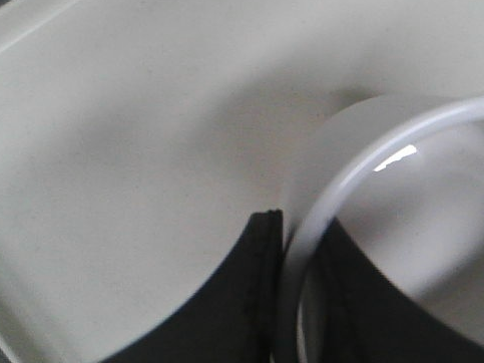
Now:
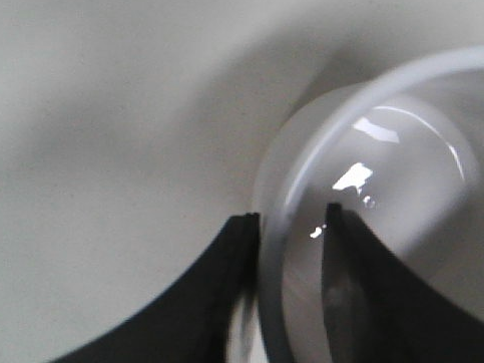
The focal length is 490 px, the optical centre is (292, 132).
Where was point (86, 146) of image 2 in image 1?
[146, 144]
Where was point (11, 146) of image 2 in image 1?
[87, 142]
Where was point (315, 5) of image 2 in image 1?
[336, 35]
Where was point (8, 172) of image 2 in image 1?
[83, 163]
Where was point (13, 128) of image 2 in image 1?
[89, 128]
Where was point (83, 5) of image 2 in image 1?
[150, 31]
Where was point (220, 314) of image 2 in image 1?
on the gripper
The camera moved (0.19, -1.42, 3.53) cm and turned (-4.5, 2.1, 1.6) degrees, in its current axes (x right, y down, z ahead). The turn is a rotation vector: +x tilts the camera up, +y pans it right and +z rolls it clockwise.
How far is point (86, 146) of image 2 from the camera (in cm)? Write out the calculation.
In image 1: (146, 144)
Lens distortion: small
Corrected for the turn = (146, 144) rotated by (4.5, -2.1, -1.6) degrees = (126, 110)
Shift in x = 126 - 86 = 40 px
Pixels from centre = 126 - 292 = -166 px
Depth = (focal length × move right - pixels from centre × move ahead) / shift = (490 × 0.19 - (-166) × 3.53) / 40 = (93.1 - (-585.98)) / 40 = 679.08 / 40 = 17.0 cm
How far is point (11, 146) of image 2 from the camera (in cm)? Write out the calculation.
In image 1: (87, 142)
Lens distortion: small
Corrected for the turn = (87, 142) rotated by (4.5, -2.1, -1.6) degrees = (65, 109)
Shift in x = 65 - 11 = 54 px
Pixels from centre = 65 - 292 = -227 px
Depth = (focal length × move right - pixels from centre × move ahead) / shift = (490 × 0.19 - (-227) × 3.53) / 54 = (93.1 - (-801.31)) / 54 = 894.41 / 54 = 16.6 cm
